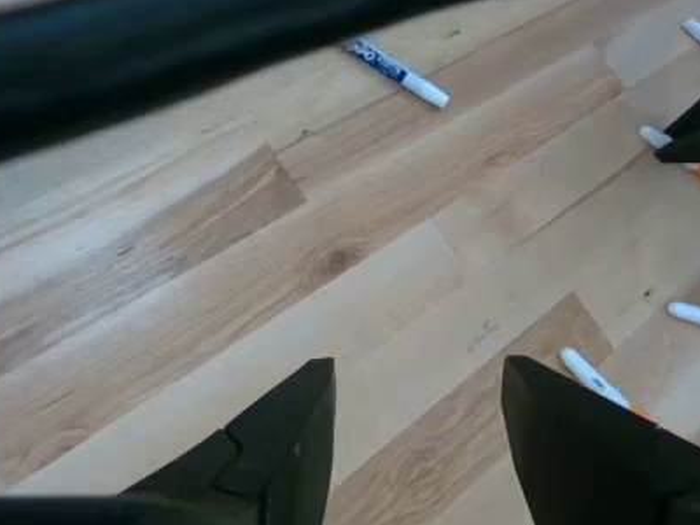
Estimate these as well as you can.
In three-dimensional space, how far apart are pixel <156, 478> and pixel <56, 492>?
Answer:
0.223 metres.
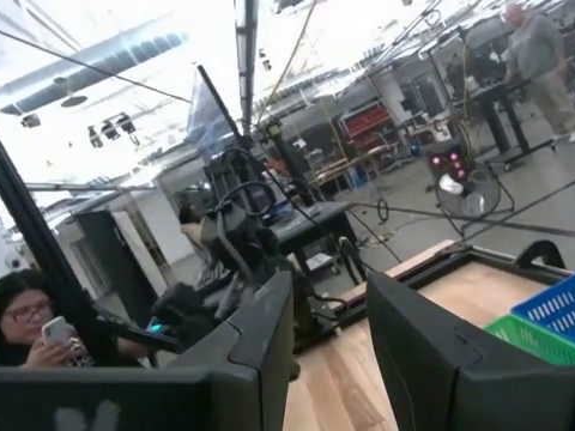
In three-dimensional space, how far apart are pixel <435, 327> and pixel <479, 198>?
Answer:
3.616 metres.
